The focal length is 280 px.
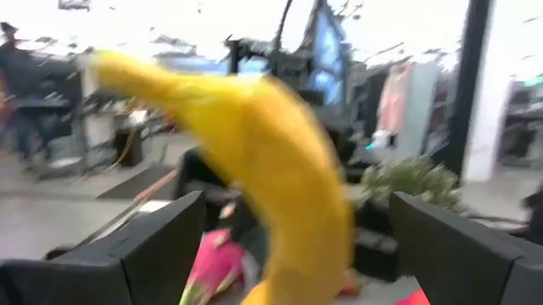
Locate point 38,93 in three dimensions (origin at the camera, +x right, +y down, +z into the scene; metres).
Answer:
(-2.922, -0.765, 3.374)

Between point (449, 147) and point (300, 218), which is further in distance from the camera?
point (449, 147)

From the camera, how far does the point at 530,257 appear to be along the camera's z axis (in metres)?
0.059

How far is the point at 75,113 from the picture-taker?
11.840 ft

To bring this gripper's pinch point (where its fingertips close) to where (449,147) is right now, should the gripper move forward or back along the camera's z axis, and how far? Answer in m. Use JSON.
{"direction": "forward", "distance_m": 0.522}

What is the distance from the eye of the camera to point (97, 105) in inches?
149.11

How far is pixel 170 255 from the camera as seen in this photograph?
0.078m

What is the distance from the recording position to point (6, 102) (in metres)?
3.289

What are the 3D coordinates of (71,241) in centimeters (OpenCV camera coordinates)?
(-172.1, 73.1, 231.3)

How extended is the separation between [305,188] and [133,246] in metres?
0.051

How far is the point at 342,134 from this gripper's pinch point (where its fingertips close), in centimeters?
11.3

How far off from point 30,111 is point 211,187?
4467mm

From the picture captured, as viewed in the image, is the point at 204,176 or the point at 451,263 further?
the point at 204,176

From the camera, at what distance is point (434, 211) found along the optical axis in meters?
0.085

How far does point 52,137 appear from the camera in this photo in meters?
3.585

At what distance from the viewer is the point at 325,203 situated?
0.297 feet

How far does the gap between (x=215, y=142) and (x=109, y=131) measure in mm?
4465

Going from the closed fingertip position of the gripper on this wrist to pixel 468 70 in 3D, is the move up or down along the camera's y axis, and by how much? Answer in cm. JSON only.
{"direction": "up", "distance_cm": 20.2}

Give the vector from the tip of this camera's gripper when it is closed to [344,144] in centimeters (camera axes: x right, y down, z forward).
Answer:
(4.4, -2.7, 10.3)

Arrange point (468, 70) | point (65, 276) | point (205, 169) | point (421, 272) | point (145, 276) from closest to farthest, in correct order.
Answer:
point (65, 276), point (145, 276), point (421, 272), point (205, 169), point (468, 70)

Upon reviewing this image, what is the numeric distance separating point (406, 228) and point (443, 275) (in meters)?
0.019

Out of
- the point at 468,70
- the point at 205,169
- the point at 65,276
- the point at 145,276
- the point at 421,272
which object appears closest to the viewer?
the point at 65,276

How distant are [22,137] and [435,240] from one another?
4725 millimetres

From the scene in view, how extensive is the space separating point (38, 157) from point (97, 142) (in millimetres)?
697

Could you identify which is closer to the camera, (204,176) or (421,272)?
(421,272)

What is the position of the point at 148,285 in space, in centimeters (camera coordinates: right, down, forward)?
(-3.1, 3.2, 6.7)

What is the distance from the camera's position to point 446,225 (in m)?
0.076
